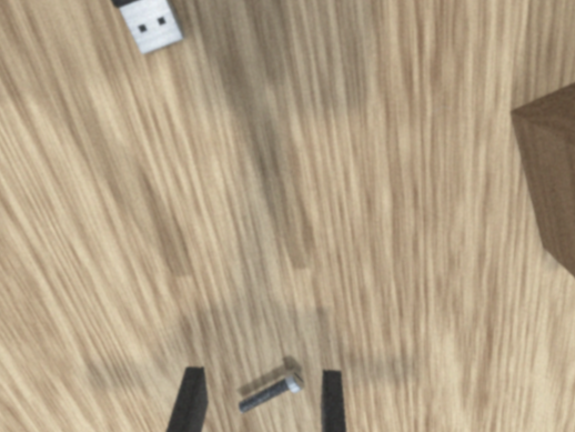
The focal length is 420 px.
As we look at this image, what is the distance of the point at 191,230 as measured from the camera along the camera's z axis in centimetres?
14.5

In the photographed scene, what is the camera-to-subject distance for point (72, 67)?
118mm

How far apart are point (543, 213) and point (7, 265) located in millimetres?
182

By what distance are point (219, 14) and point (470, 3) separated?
0.225 feet

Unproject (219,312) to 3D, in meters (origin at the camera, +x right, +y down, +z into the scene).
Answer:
(-0.026, 0.036, 0.163)

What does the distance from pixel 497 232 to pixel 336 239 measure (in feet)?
0.19

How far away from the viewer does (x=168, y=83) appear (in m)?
0.12

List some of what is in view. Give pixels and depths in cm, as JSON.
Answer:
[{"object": "bolt", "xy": [283, 384], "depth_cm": 17.4}]

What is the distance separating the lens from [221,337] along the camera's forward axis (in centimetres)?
16.9

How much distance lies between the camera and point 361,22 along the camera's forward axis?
11.4 cm

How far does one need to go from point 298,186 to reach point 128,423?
0.14 metres

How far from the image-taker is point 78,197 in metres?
0.14

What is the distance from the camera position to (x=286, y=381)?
171mm

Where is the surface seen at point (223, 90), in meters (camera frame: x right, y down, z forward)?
(-0.019, -0.036, 0.122)

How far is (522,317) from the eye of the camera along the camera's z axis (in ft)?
0.56
